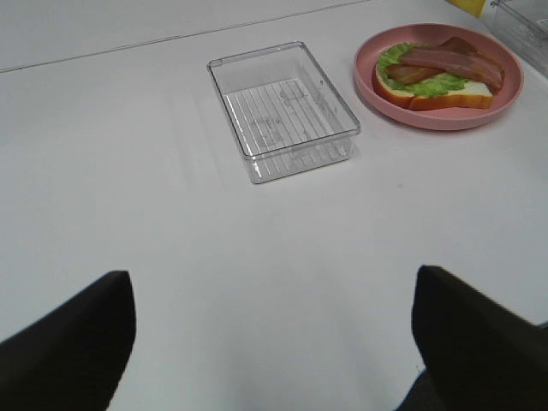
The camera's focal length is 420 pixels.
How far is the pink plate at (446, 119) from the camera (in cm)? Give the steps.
Actual size ≈ 20.4 cm
Edge pixels: (354, 77), (522, 77)
Apparent size = 522 - 354 = 168 px
Depth = focal length × actual size / apparent size = 420 × 20.4 / 168 = 51.0 cm
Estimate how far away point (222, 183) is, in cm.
47.6
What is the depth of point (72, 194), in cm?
47.3
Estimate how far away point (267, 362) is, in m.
0.35
